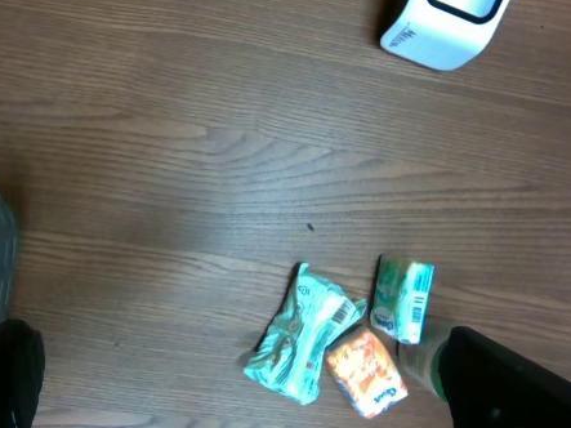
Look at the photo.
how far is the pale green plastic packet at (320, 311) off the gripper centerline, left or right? 7.8 cm right
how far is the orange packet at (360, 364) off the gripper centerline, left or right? 11.9 cm right
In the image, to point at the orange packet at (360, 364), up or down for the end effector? down
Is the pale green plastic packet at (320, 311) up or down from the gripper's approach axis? down
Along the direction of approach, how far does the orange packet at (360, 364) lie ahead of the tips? around 22.2 cm
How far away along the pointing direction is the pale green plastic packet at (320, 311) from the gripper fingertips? around 23.8 cm
